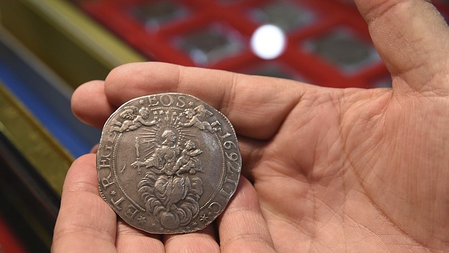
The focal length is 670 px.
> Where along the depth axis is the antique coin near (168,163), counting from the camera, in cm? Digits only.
25.0
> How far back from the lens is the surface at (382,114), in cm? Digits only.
25.1
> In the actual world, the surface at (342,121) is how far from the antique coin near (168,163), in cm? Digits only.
7.0
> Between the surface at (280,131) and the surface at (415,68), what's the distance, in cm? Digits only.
5.6
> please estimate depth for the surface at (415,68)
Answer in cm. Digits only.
24.0
